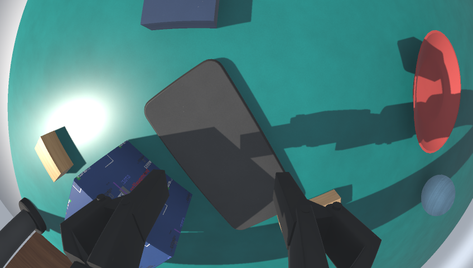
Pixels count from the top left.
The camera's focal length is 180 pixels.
left/right distance from the fingertips to the box seen at <121, 181>
(Unit: centimetres)
Left 7.3 cm.
Give the lateral move that would center the gripper on the ball. (Unit: centimetres)
Right 29.8 cm.
Which way to the block seen at <179, 14> from the tool tip, left or right?
Left.
